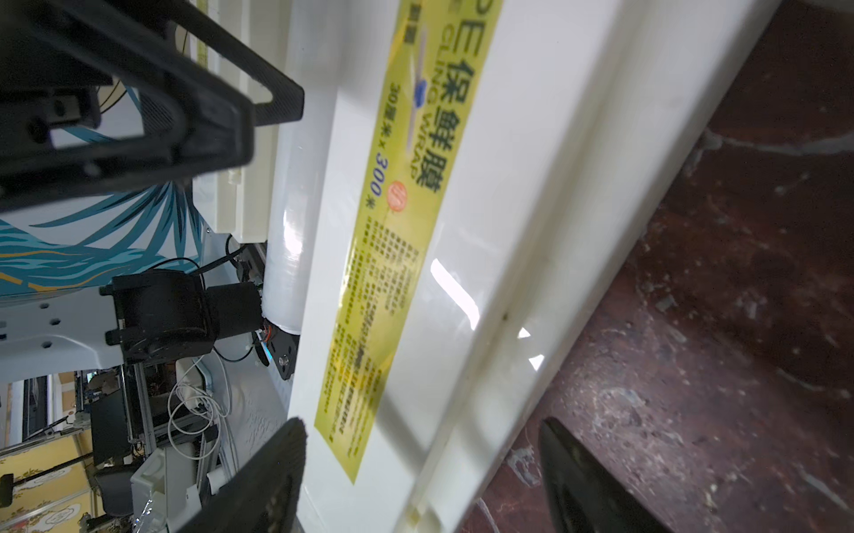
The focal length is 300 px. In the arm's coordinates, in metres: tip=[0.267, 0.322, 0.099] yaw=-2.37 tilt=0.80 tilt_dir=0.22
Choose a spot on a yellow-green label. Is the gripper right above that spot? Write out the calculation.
Yellow-green label: pixel (443, 34)
Spot straight below the gripper: (421, 433)
Error right in the image ~ 0.015 m
Error up in the image ~ 0.101 m
Image right, in the arm's axes = (cos(yaw), sin(yaw)) = (cos(-2.37), sin(-2.37)) = (-0.717, -0.697)
Image up, in the arm's axes = (-sin(yaw), cos(yaw)) = (0.697, -0.717)
Move = error right * image right + error up * image up = 0.015 * (-0.717, -0.697) + 0.101 * (0.697, -0.717) = (0.060, -0.083) m
New position = tip + move = (0.267, 0.322) + (0.060, -0.083) = (0.327, 0.239) m
Distance to move = sqrt(0.060**2 + (-0.083)**2) = 0.102 m
Lined up (within 0.02 m)? 0.102 >= 0.02, so no
